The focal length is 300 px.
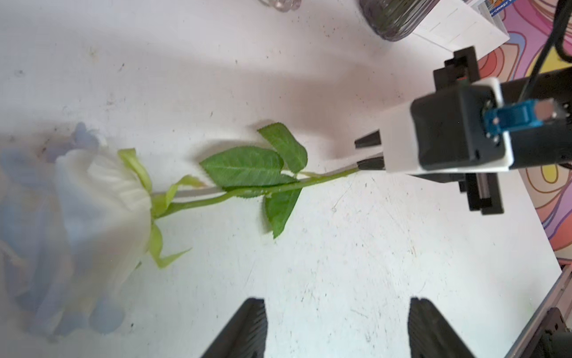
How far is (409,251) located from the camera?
308 mm

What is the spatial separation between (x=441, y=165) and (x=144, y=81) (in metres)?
0.197

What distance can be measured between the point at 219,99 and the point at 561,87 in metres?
0.242

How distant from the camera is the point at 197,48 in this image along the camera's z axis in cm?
24.6

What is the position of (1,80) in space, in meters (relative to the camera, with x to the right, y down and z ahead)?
(-0.146, -0.050, 0.179)

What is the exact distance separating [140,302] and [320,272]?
122mm

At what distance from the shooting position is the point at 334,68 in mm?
336

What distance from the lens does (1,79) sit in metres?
0.179

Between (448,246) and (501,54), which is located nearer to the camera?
(448,246)

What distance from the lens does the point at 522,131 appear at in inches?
6.64

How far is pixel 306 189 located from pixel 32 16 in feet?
0.673

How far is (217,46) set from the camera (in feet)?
0.843

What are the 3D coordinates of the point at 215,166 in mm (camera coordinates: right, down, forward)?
(-46, -9, 217)

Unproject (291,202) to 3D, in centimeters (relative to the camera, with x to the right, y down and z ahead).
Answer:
(0.6, 1.7, 24.7)

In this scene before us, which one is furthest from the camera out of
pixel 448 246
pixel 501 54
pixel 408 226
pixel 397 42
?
pixel 501 54

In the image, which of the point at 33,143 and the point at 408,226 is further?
the point at 408,226

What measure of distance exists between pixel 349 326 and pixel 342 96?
217 millimetres

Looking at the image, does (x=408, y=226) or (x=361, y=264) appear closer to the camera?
(x=361, y=264)

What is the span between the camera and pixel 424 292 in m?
0.302

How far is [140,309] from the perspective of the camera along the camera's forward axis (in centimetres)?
18.0

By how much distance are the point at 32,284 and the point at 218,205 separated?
0.304 feet

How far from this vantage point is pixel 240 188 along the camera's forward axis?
22.7 cm

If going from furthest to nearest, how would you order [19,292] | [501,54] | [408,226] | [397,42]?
1. [501,54]
2. [397,42]
3. [408,226]
4. [19,292]
